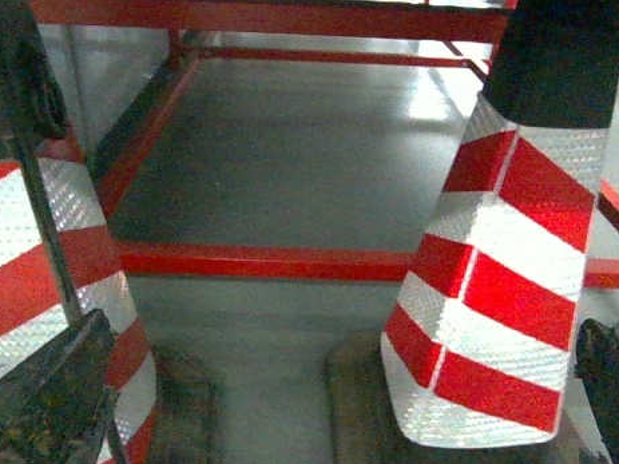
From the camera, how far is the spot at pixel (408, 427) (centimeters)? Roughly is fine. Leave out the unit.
68
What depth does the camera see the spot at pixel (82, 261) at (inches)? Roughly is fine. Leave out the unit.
20
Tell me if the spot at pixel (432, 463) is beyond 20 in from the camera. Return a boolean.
True
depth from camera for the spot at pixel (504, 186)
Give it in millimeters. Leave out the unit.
532
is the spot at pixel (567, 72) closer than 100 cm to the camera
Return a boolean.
True
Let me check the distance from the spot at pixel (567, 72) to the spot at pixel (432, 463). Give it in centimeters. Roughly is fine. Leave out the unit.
49
